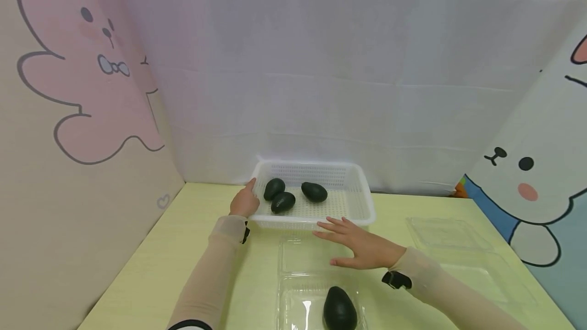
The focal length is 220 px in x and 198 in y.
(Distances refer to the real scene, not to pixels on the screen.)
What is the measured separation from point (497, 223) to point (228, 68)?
2.945ft

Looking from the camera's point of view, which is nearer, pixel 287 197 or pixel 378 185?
pixel 287 197

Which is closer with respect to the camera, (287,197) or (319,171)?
(287,197)

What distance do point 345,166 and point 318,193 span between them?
0.438 feet

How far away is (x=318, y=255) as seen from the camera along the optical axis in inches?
21.92

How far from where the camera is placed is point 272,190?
2.280ft

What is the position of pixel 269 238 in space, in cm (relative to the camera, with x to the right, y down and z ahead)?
(-6.9, 22.4, 59.9)

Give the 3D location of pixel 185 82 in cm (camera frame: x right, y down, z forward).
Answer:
(-30.0, -25.3, 60.2)

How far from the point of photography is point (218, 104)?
0.634m

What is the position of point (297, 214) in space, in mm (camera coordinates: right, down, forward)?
(7, 165, 660)

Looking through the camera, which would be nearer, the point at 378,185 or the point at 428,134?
the point at 428,134

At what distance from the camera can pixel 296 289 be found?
493 mm

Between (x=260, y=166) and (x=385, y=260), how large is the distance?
1.481 feet

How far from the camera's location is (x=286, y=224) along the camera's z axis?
0.639 meters

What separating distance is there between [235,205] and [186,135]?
32.3cm

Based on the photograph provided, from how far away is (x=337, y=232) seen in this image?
454mm

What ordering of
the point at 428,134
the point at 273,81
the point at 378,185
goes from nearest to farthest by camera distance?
1. the point at 273,81
2. the point at 428,134
3. the point at 378,185

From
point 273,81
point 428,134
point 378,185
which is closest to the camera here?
point 273,81

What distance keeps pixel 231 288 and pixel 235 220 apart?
0.533 ft

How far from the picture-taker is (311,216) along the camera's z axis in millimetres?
659

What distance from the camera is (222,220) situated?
491 millimetres

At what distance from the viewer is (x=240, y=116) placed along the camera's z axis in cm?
65.2

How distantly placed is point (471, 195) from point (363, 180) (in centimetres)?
39.1
